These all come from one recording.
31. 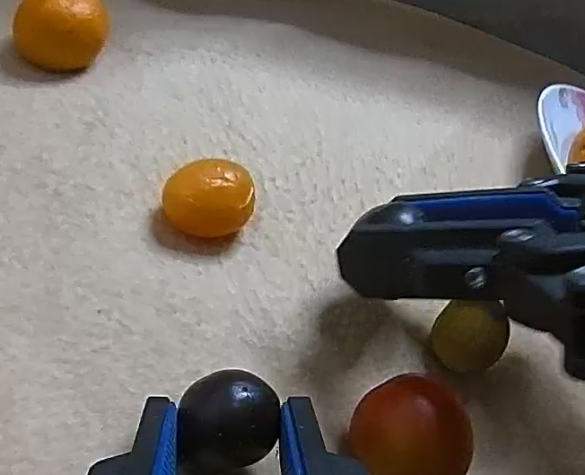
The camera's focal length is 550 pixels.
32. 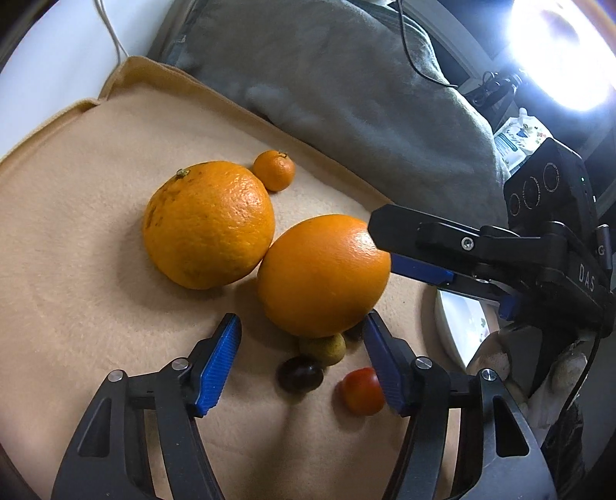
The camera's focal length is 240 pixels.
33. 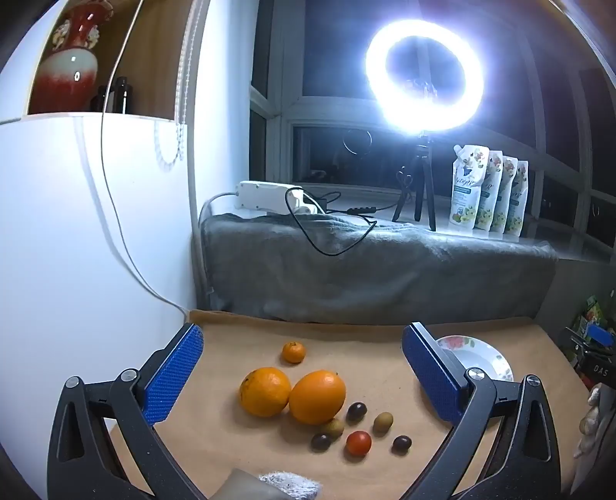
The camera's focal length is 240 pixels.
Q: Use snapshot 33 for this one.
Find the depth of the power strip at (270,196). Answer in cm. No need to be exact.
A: 40cm
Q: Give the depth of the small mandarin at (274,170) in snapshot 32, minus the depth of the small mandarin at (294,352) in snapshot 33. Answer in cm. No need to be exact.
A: -17cm
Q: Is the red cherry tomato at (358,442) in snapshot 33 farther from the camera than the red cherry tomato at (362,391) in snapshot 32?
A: yes
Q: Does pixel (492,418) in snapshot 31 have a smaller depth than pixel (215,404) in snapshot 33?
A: yes
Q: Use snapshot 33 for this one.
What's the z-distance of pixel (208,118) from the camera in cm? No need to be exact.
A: 39cm
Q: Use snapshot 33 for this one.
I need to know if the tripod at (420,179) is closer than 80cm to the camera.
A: yes
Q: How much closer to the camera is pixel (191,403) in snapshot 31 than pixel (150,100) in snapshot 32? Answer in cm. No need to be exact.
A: 5cm
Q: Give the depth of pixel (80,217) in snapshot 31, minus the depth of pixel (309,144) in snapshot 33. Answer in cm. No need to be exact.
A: -91cm
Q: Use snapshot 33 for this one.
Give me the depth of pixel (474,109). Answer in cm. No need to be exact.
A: 33cm
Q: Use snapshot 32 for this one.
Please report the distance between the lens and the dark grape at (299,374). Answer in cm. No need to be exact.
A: 12cm
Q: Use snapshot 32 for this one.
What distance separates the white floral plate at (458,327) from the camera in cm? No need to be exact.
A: 27cm
